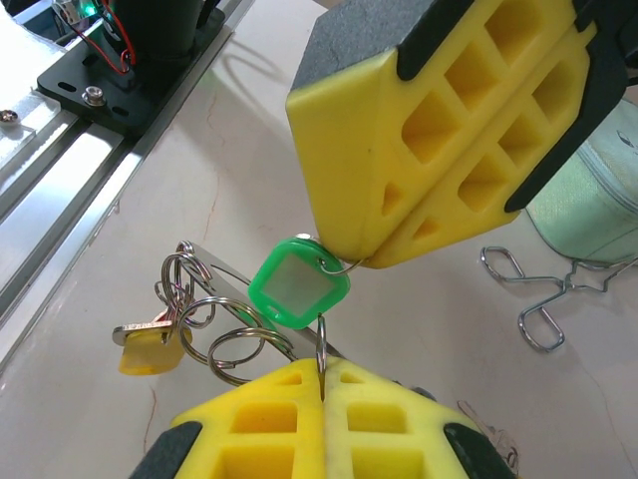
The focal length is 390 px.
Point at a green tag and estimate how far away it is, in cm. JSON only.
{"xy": [297, 289], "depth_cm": 9.7}
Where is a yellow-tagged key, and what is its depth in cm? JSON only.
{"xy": [150, 349], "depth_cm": 14.5}
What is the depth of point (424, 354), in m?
0.273
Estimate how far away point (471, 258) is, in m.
0.355
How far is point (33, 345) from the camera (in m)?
0.179
